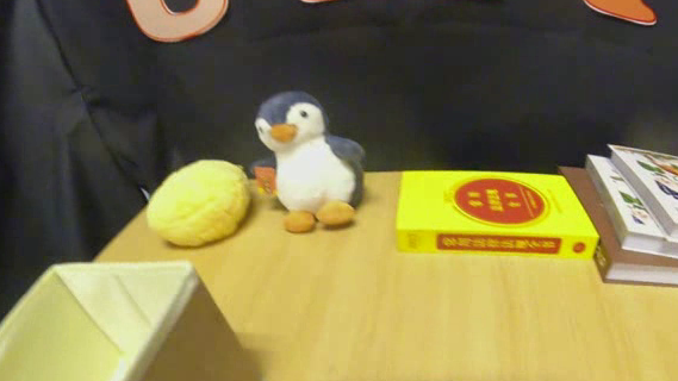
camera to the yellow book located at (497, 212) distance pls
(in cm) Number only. 48.0
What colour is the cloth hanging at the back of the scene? Black
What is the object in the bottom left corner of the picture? It is an open cream-coloured box.
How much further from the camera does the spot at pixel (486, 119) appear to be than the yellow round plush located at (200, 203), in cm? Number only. 15.1
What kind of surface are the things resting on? A light wooden table
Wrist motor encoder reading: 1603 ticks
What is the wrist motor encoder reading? 1603 ticks
